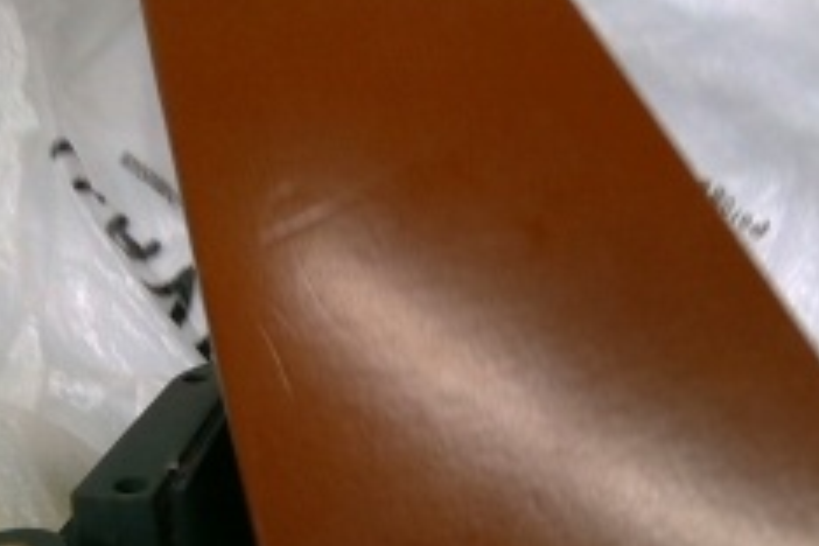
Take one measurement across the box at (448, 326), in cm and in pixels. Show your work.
Physical span ≈ 5.2 cm
Edge pixels: (222, 382), (745, 254)
Apparent span = √((745 - 222)² + (382 - 254)²) = 538 px
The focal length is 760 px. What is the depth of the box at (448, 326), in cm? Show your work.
Depth = focal length · physical span / apparent span = 760 · 5.2 / 538 = 7.3 cm
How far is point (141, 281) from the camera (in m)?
0.133
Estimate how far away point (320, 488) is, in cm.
6.8
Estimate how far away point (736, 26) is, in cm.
16.4
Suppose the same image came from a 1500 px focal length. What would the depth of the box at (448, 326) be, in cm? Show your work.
Depth = focal length · physical span / apparent span = 1500 · 5.2 / 538 = 14.5 cm
